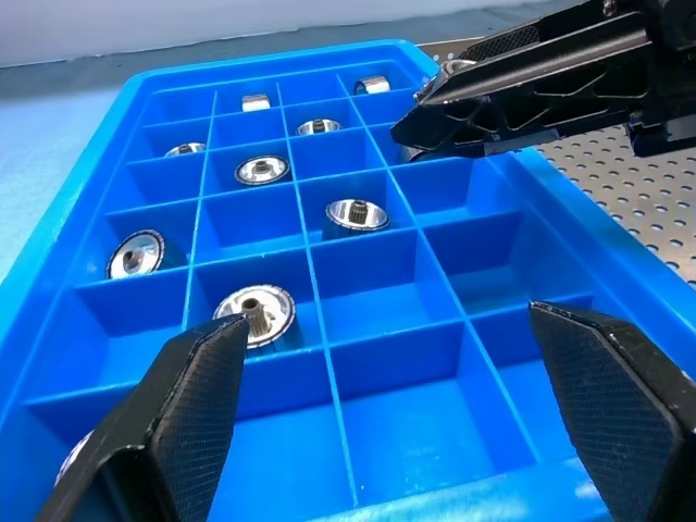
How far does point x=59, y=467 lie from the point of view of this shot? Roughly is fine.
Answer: It's roughly 6 in from the lens.
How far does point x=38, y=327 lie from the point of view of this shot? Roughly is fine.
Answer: It's roughly 6 in from the lens.
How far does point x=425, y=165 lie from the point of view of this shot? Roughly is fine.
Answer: It's roughly 9 in from the lens.
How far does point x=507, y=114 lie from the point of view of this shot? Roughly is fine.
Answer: It's roughly 5 in from the lens.
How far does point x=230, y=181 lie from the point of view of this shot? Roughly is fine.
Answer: It's roughly 11 in from the lens.
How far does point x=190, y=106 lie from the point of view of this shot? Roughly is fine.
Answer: It's roughly 13 in from the lens.
